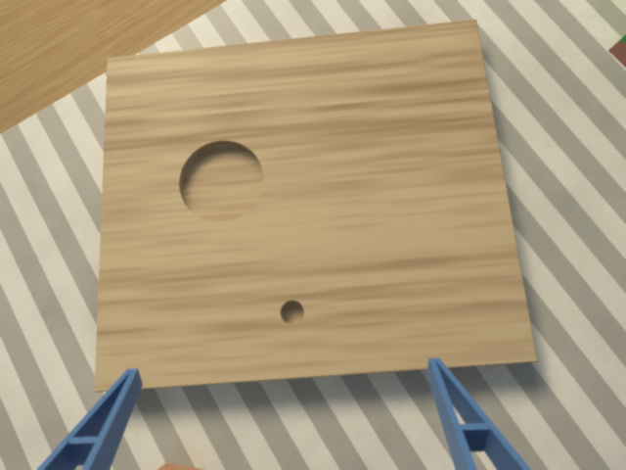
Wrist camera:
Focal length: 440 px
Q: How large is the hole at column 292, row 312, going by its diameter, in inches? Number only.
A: 0.4
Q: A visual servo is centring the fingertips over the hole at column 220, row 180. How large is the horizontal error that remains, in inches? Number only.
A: 3.6
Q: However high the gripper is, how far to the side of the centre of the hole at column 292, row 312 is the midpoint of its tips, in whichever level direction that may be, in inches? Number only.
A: 0.8
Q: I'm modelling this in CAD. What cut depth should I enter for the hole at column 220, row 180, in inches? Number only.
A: 0.2
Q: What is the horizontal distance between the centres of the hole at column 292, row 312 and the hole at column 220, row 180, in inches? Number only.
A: 2.8
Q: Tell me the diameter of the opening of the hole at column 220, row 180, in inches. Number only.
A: 1.6
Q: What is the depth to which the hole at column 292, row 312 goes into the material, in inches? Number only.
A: 0.2
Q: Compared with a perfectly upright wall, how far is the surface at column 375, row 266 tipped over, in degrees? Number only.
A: 90
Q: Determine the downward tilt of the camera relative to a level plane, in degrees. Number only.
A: 77
